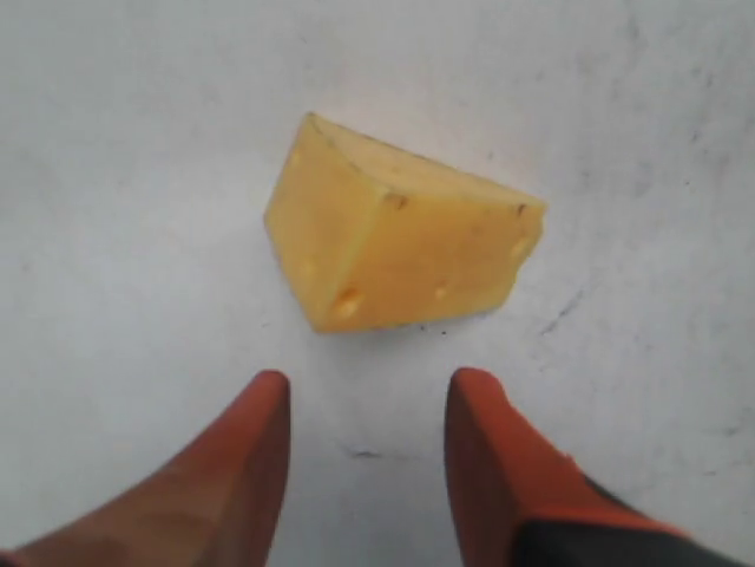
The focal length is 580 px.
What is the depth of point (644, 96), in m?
0.149
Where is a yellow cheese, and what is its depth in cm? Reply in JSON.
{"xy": [401, 242], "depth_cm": 12.0}
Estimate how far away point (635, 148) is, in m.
0.154
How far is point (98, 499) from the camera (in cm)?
19.6
